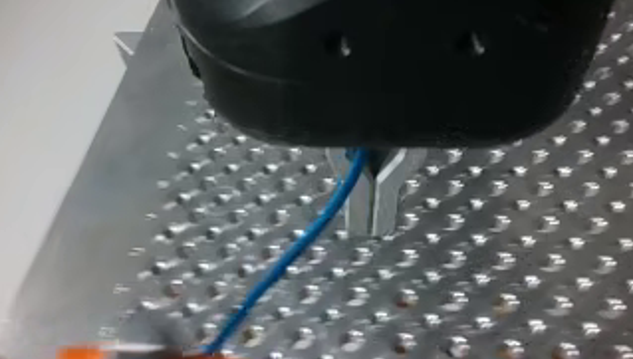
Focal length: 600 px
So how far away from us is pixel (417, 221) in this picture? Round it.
About 11 in.
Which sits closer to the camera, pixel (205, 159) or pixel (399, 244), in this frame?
Pixel (399, 244).
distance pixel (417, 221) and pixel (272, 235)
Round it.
About 3 in.
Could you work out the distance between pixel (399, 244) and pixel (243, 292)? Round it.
About 3 in.
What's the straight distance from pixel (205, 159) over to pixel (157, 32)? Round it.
About 5 in.
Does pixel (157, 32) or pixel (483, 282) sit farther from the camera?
Pixel (157, 32).
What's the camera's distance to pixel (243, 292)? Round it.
About 10 in.
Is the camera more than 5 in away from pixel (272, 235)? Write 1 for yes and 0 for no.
1
